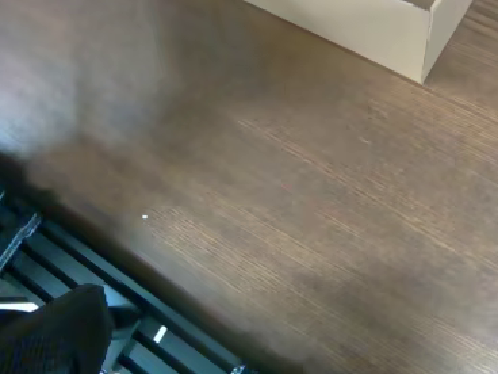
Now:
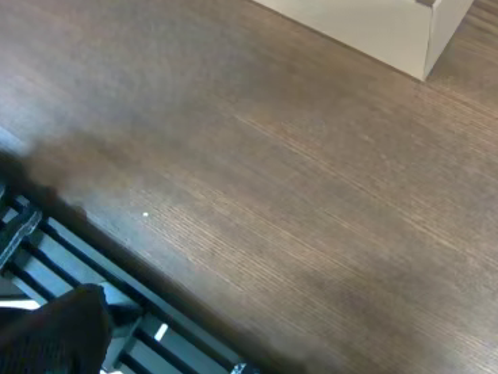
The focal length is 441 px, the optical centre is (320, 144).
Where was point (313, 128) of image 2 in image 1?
[311, 130]
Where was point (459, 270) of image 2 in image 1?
[457, 272]
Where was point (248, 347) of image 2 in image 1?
[246, 349]
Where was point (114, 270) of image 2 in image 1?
[113, 272]
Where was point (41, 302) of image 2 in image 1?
[39, 304]
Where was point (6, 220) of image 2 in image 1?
[5, 222]
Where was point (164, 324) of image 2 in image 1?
[163, 326]
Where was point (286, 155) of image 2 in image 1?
[284, 157]
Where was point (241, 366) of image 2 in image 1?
[240, 368]
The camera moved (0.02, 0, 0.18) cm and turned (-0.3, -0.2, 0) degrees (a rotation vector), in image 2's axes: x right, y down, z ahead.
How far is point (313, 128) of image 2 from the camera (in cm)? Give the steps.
Same point in image 1: (311, 130)
Lens distortion: small
Corrected for the turn = (311, 130) rotated by (0.3, 0.2, 0) degrees = (313, 128)
Disparity in x = 313 − 313 = 0 px, too small to triangulate
Depth by eye ≈ 37.5 cm
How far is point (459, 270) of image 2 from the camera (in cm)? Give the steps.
Same point in image 1: (457, 272)
Lens distortion: small
Corrected for the turn = (457, 272) rotated by (0.3, 0.2, 0) degrees = (458, 270)
Disparity in x = 458 − 459 = -1 px, too small to triangulate
Depth by eye ≈ 32.2 cm
